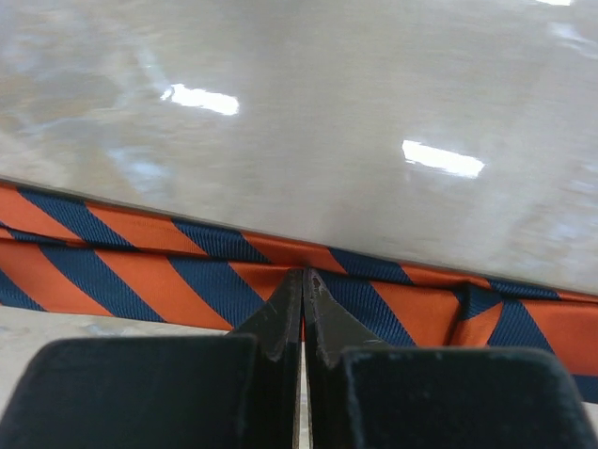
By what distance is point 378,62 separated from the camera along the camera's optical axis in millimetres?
106

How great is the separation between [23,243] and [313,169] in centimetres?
12.7

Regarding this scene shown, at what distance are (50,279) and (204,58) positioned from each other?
11.6 cm

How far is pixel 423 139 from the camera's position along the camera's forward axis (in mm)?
117

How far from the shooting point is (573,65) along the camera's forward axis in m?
0.10

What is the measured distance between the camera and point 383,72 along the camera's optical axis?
10.7 cm

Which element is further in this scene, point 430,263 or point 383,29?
point 430,263

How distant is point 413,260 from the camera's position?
5.57 inches

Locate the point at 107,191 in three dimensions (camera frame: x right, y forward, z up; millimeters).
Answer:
(-73, 143, 13)

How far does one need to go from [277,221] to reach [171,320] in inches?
2.76

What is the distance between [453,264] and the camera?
140 millimetres

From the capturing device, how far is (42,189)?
0.15 m

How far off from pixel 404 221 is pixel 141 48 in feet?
0.34

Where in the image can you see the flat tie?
(138, 273)

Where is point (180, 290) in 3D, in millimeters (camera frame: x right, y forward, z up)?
(-50, 155, -28)

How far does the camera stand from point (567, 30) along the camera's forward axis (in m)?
0.10

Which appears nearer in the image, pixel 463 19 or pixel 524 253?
pixel 463 19

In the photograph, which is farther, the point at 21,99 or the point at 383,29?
the point at 21,99
